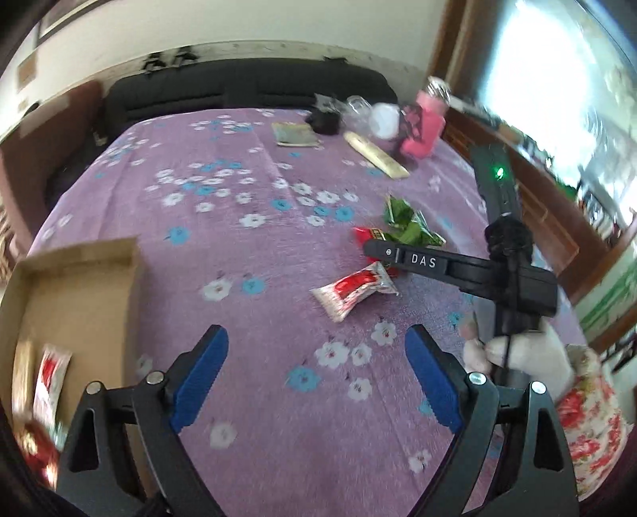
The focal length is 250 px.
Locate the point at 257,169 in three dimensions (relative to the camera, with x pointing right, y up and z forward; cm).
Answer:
(-8.3, 13.0, 32.0)

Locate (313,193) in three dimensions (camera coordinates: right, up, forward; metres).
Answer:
(-0.004, 0.087, 0.300)

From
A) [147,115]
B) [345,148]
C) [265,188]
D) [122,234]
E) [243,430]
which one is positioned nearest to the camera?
[243,430]

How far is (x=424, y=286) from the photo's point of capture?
0.763 ft

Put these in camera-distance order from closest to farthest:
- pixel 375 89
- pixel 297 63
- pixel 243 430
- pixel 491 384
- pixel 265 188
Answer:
pixel 491 384 < pixel 243 430 < pixel 265 188 < pixel 297 63 < pixel 375 89

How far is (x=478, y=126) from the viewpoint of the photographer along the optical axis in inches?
33.47

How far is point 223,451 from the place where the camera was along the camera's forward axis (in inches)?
4.48

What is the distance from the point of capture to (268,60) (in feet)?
3.316

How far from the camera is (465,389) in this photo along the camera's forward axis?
0.063 meters

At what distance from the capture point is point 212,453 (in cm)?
11.1

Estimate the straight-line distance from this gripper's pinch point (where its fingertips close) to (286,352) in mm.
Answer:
56

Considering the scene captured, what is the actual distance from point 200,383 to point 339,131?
0.506 m

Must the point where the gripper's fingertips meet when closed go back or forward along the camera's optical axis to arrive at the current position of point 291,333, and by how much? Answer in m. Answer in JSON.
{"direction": "forward", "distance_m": 0.051}

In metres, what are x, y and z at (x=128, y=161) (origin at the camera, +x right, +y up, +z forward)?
(-0.329, 0.177, 0.307)

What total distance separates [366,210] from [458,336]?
18.2 centimetres

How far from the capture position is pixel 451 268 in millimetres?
126

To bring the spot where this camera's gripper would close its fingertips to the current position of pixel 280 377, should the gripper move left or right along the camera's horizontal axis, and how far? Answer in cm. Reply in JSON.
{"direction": "left", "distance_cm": 2.5}

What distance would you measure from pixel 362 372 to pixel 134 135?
1.959 feet

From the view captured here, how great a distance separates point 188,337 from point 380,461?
0.168m

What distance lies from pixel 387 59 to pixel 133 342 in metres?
1.872

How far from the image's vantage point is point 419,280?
0.238m

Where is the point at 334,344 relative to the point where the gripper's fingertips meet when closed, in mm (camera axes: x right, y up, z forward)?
(14, -29, 50)

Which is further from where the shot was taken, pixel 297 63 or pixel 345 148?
pixel 297 63

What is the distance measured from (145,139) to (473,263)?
0.567 metres

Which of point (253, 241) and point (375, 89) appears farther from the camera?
point (375, 89)

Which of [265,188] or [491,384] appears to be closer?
[491,384]

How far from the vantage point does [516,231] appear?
105 mm
